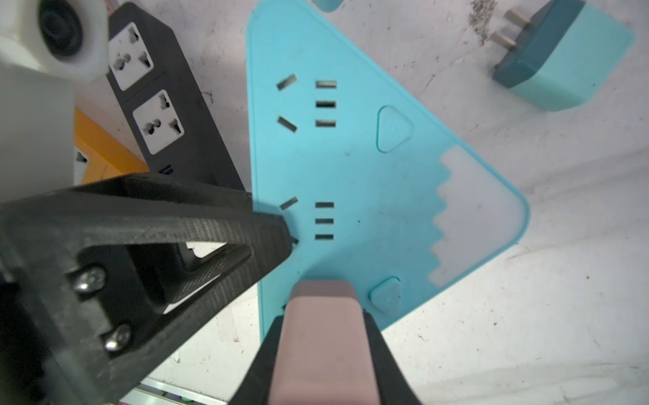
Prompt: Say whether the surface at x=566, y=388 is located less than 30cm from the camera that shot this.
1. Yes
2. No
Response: 1. Yes

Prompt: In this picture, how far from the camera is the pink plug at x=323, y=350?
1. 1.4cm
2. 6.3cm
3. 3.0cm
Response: 2. 6.3cm

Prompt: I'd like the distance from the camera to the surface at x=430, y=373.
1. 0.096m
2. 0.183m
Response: 2. 0.183m

